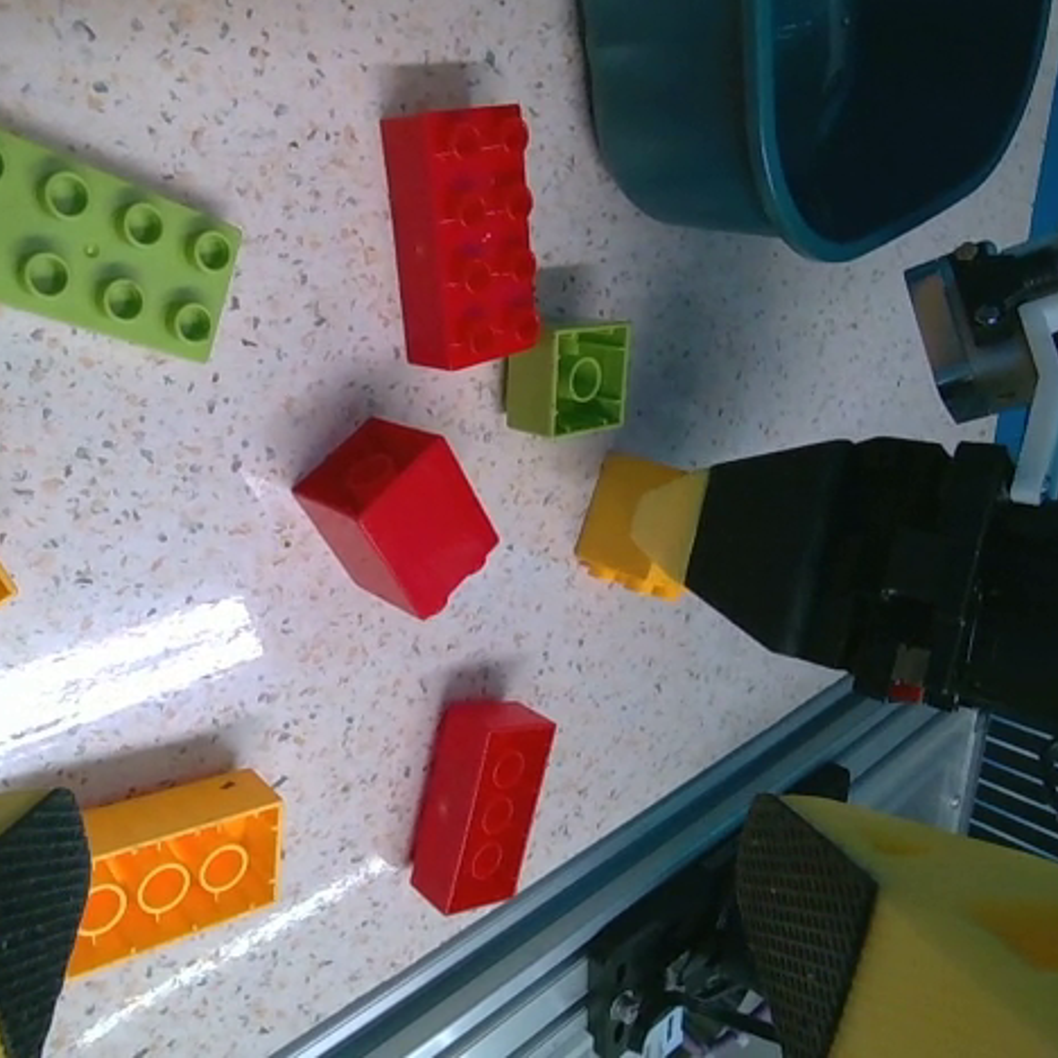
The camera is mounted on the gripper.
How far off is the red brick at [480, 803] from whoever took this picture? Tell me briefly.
The red brick at [480, 803] is at a depth of 27.7 centimetres.
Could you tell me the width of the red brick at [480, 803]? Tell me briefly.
The red brick at [480, 803] is approximately 3.8 centimetres in width.
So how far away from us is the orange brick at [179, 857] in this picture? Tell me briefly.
The orange brick at [179, 857] has a depth from the camera of 21.7 centimetres.
